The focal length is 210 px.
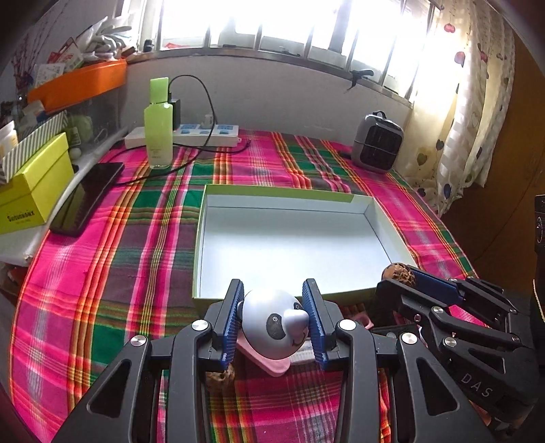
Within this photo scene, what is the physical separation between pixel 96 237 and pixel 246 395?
238mm

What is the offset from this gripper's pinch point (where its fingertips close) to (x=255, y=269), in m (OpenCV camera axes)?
(-0.016, 0.003, 0.079)

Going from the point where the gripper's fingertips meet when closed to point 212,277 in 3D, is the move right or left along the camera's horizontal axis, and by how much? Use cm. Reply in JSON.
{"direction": "left", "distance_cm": 5.7}

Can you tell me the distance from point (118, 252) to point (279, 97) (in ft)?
1.820

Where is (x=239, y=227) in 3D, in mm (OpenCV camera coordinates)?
(-38, -5, 245)

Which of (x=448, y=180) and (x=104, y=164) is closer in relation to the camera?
(x=104, y=164)

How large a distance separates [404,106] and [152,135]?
790mm

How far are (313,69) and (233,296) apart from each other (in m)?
0.625

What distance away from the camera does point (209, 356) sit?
0.066 m

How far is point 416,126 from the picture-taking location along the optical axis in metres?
0.558

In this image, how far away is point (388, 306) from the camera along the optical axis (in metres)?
0.120

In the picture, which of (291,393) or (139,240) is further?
(139,240)

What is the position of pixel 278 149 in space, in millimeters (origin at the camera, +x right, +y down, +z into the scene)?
(13, -177, 430)

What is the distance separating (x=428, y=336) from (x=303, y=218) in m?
0.214

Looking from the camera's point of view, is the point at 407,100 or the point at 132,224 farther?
the point at 407,100

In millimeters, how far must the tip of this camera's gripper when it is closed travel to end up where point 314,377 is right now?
94

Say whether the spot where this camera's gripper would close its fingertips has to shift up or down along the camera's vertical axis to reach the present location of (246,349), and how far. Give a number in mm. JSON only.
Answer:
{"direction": "down", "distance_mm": 50}

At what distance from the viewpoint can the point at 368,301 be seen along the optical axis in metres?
0.200

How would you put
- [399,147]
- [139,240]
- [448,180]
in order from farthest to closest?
[448,180] → [399,147] → [139,240]

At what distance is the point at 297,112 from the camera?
1.810ft

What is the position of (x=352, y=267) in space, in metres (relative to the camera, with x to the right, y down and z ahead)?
(0.094, 0.042, 0.233)

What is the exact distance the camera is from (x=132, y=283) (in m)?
0.169

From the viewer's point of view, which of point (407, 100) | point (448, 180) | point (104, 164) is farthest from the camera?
point (407, 100)

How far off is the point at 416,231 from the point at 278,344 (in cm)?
34.8

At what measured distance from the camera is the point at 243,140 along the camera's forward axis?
0.439 metres

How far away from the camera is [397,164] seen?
680 millimetres

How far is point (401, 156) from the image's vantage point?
65.3 centimetres
